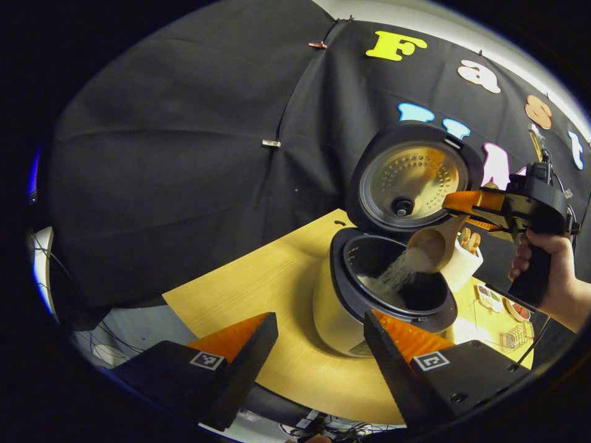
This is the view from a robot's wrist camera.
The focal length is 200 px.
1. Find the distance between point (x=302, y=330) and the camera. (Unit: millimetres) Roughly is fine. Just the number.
296
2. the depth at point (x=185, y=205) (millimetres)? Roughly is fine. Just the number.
681
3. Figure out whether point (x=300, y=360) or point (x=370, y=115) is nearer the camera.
point (x=300, y=360)
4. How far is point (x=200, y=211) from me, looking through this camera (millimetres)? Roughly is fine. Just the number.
755
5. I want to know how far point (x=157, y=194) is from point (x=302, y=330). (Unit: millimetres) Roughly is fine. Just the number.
644
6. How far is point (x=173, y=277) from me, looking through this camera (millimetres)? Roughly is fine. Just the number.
737
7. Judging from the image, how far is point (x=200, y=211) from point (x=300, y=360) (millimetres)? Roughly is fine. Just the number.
717
